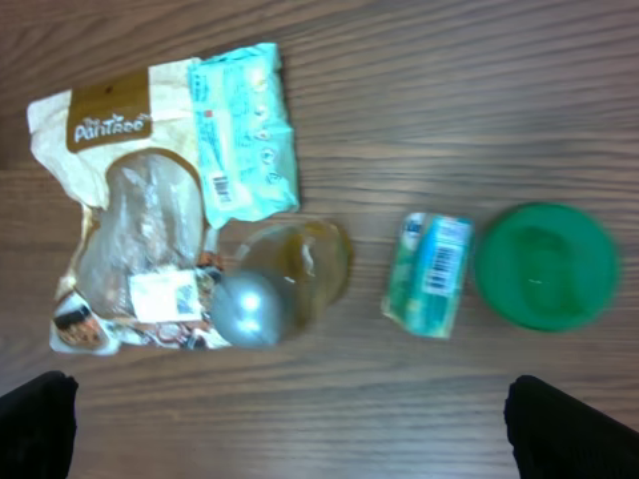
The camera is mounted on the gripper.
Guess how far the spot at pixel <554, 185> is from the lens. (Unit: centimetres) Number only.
29.3

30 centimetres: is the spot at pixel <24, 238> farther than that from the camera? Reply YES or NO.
YES

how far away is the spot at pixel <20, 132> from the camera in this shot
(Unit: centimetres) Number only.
38.0

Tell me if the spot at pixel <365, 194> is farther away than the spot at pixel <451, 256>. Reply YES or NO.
YES

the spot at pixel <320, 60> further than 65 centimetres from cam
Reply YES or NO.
NO

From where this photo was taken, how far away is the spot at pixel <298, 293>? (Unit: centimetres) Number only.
19.6

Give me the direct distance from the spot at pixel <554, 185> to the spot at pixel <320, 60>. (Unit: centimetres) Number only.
18.6

